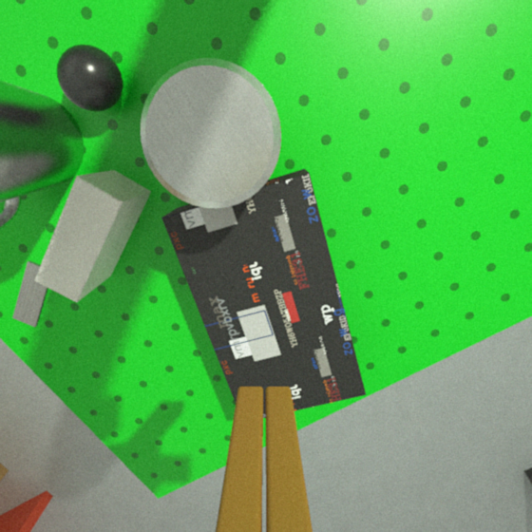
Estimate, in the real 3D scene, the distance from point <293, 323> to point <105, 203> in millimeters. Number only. 165
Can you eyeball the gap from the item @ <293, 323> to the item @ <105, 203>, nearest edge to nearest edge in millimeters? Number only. 25
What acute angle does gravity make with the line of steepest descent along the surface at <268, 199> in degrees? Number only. 90
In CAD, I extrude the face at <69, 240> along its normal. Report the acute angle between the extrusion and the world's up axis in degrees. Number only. 0
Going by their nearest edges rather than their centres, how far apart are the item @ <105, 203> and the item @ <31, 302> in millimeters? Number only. 27
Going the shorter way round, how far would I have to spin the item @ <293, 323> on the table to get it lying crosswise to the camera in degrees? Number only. 73
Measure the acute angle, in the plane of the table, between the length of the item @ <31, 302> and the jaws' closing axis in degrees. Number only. 65
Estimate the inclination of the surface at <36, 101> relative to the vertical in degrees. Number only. 5
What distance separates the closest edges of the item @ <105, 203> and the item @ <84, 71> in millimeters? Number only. 43
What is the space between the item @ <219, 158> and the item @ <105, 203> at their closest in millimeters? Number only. 45
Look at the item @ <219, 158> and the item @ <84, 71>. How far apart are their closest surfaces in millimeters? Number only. 49
